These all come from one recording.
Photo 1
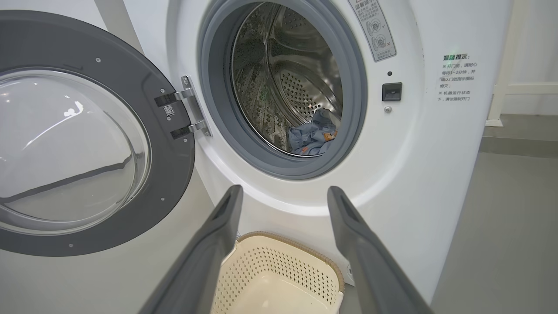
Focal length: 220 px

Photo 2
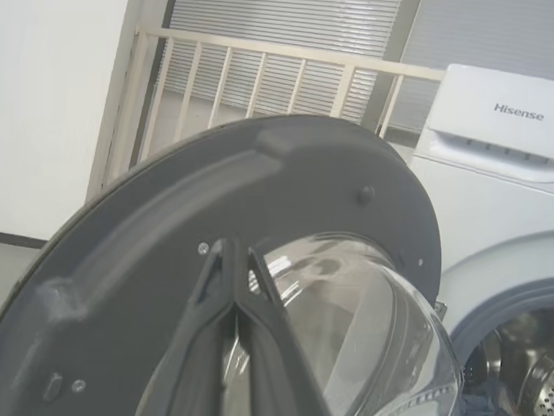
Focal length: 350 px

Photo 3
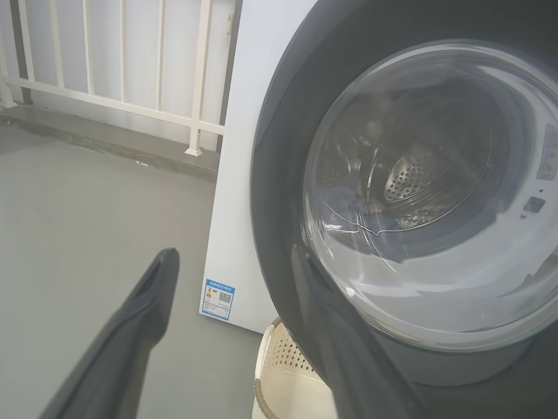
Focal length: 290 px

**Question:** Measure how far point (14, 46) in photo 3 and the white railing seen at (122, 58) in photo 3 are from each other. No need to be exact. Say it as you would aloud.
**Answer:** fifty centimetres

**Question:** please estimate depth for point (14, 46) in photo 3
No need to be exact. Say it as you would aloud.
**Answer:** ninety-eight centimetres

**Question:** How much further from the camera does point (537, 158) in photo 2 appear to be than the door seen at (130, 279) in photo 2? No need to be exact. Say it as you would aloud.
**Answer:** twenty-three centimetres

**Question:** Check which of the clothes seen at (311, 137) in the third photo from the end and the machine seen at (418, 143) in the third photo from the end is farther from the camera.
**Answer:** the clothes

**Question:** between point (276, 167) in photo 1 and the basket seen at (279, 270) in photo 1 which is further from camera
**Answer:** the basket seen at (279, 270) in photo 1

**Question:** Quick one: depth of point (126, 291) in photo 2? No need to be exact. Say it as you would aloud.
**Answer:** eighteen centimetres

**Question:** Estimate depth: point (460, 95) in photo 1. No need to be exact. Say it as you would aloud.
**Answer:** twenty centimetres

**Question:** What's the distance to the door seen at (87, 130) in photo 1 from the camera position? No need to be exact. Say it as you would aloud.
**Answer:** thirty-five centimetres

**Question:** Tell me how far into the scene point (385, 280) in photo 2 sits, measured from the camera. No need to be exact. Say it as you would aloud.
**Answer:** twenty-seven centimetres

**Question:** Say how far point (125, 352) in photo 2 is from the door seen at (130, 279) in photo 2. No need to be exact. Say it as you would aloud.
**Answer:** four centimetres

